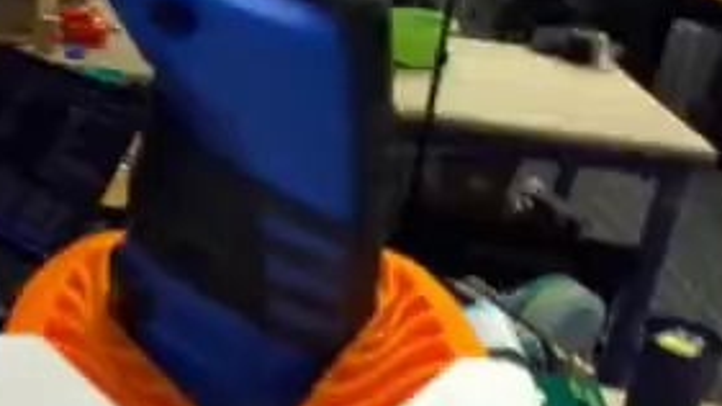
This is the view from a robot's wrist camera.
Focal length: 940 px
<question>How do the surface at (440, 201) and the surface at (661, 86) compare, which is closer to the camera?</question>
<answer>the surface at (440, 201)</answer>
<question>From the camera, how far is the surface at (422, 21), in meters?</question>
<answer>about 2.66 m</answer>
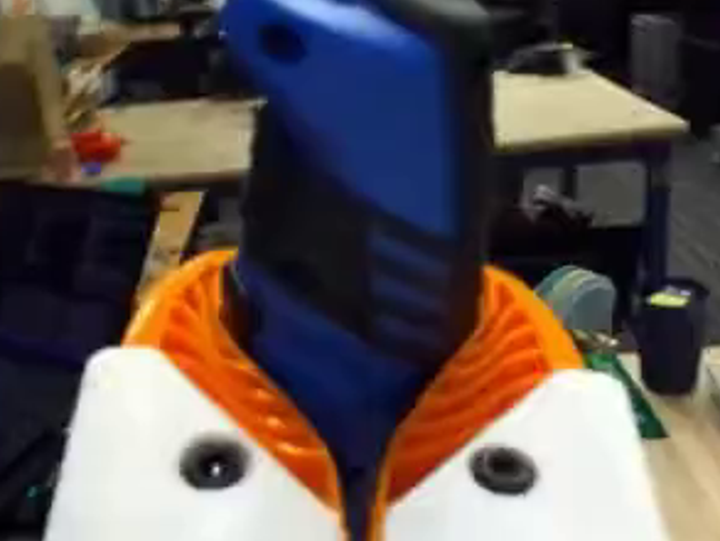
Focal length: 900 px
<question>How do the surface at (8, 215) and the surface at (708, 475) compare, which is closer to the camera?</question>
<answer>the surface at (708, 475)</answer>
<question>From the camera, how far is the surface at (534, 75), in meters?</question>
<answer>about 2.99 m</answer>
